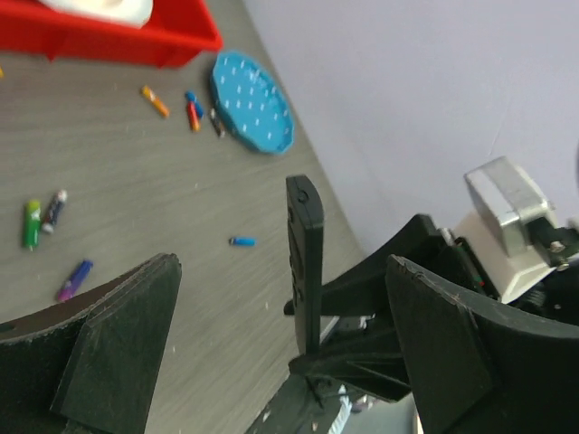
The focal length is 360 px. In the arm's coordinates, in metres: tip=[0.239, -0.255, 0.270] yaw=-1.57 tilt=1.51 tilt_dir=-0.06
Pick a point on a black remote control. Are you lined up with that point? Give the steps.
Black remote control: at (304, 202)
Where the gripper would land if lowered vertically: (53, 359)
Offset right in the picture ≈ 0.002 m
Offset up in the picture ≈ 0.026 m
Picture right, in the arm's axes = (cos(yaw), sin(yaw)) = (cos(-1.57), sin(-1.57)) = (0.001, -1.000)
Picture up, in the arm's axes = (-sin(yaw), cos(yaw)) = (1.000, 0.001)
Move = offset right × picture right + offset up × picture up = 0.002 × (0.001, -1.000) + 0.026 × (1.000, 0.001) = (0.026, -0.002) m
Target = tip + move = (0.239, -0.255) + (0.026, -0.002) = (0.265, -0.257) m
Length of the move = √(0.026² + (-0.002)²) = 0.026 m
Lined up (within 0.02 m)? 0.026 ≥ 0.02, so no
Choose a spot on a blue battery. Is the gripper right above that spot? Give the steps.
Blue battery: at (244, 241)
Where the gripper would land if lowered vertically: (53, 359)
Offset right in the picture ≈ 0.182 m
Offset up in the picture ≈ 0.189 m
Picture right, in the arm's axes = (cos(yaw), sin(yaw)) = (cos(-1.57), sin(-1.57)) = (0.001, -1.000)
Picture up, in the arm's axes = (-sin(yaw), cos(yaw)) = (1.000, 0.001)
Move = offset right × picture right + offset up × picture up = 0.182 × (0.001, -1.000) + 0.189 × (1.000, 0.001) = (0.189, -0.182) m
Target = tip + move = (0.239, -0.255) + (0.189, -0.182) = (0.428, -0.437) m
Length of the move = √(0.189² + (-0.182)²) = 0.262 m
Lined up (within 0.02 m)? 0.262 ≥ 0.02, so no
